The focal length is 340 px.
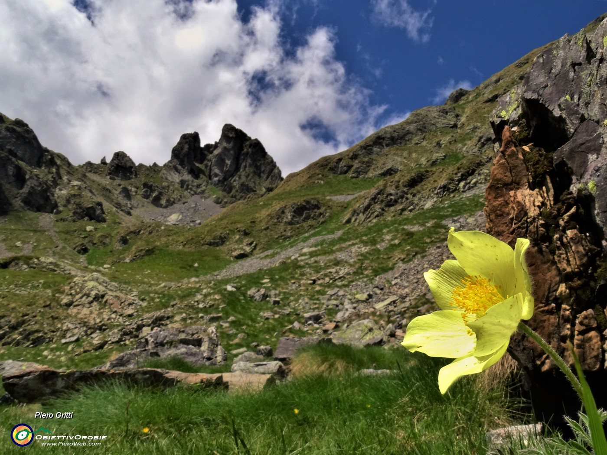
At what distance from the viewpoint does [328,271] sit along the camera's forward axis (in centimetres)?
2067

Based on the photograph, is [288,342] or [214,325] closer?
[288,342]

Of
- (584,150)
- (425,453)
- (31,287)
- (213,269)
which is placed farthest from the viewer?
(213,269)

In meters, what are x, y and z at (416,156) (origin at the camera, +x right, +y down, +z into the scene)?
(20.73, -13.14, 61.97)

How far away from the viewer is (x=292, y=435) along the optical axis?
131 inches

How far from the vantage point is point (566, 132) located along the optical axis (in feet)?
10.7

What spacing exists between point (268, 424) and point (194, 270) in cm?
3334

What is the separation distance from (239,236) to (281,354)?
35.8 meters

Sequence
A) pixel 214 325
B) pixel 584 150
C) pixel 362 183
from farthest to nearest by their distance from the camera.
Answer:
pixel 362 183 > pixel 214 325 > pixel 584 150

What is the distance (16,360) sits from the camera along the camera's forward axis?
12219mm

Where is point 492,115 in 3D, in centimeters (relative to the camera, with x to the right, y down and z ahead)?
(263, -156, 467)

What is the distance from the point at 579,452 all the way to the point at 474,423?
5.63 feet

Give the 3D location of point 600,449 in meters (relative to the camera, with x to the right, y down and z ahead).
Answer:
(0.80, 0.60, 0.90)

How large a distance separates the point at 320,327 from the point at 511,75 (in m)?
85.7

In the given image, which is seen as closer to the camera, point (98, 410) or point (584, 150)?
point (584, 150)

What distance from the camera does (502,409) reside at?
128 inches

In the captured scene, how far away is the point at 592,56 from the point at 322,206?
45.1 m

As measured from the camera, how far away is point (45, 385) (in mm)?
6176

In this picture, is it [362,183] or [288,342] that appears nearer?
[288,342]

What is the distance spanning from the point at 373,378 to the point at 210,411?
235cm

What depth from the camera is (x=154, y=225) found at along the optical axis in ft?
209

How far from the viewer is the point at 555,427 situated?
9.61 feet

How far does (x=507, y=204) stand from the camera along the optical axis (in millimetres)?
3566
